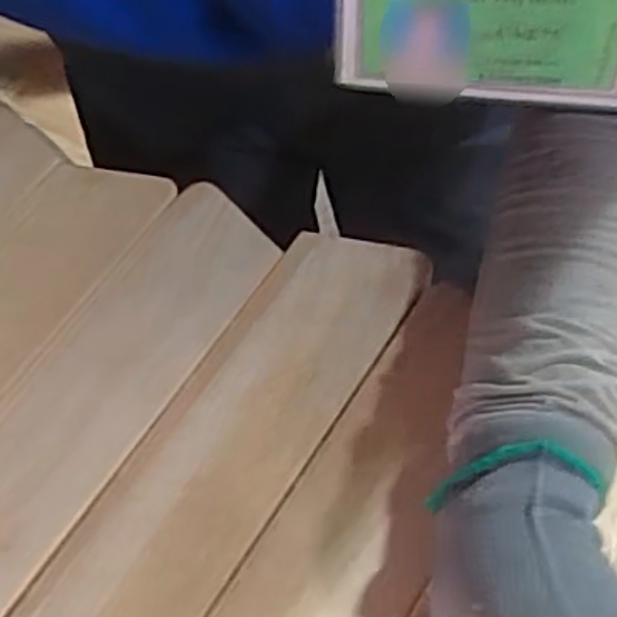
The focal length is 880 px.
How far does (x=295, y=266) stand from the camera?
1.301 feet

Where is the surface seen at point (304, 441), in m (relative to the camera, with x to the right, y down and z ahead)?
(-0.002, 0.053, 0.353)

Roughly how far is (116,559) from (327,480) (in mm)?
85

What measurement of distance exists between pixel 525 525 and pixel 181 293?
0.189 meters

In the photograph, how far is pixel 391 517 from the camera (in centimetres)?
33.5

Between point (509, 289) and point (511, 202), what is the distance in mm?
45

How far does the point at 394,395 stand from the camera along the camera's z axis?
366 millimetres

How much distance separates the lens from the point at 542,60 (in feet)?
0.941

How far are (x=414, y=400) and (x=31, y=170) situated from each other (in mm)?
219

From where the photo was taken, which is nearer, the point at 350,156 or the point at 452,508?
the point at 452,508

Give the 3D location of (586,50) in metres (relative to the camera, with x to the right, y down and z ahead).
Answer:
(0.088, -0.082, 0.281)

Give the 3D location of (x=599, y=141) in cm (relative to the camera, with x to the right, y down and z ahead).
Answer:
(11.1, -6.4, 33.9)

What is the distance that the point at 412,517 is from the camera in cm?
33.4

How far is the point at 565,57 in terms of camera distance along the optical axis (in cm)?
28.4

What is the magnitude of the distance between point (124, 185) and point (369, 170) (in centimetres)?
17.6

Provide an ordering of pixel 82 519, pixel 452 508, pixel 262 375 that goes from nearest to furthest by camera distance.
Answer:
pixel 452 508, pixel 82 519, pixel 262 375

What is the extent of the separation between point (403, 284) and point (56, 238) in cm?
16.2

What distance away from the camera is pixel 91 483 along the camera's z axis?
34.1 cm

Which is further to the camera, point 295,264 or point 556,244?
point 295,264

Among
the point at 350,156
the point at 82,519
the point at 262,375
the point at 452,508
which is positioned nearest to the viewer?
the point at 452,508

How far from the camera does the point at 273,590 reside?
0.320 metres

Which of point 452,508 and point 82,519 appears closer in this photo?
point 452,508

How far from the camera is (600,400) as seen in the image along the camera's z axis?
298mm
